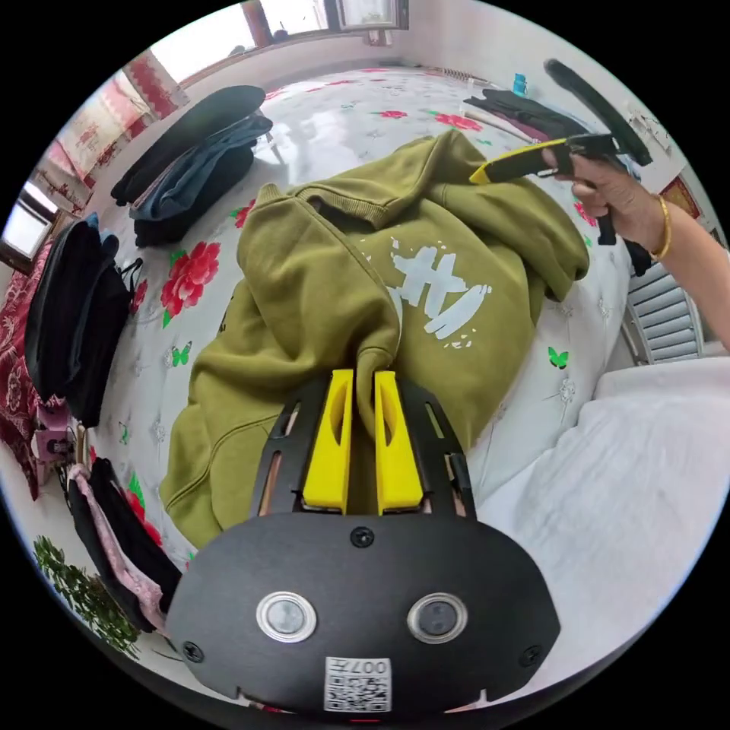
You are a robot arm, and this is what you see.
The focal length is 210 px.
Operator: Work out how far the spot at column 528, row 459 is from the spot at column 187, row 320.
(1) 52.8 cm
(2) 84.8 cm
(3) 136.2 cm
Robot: 1
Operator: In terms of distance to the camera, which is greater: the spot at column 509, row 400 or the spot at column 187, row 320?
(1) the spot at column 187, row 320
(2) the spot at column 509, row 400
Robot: 1
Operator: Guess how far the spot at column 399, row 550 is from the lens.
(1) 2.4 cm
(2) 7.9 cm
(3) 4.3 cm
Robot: 3
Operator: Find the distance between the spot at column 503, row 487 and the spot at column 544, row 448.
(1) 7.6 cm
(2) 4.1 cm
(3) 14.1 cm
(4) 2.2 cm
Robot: 1
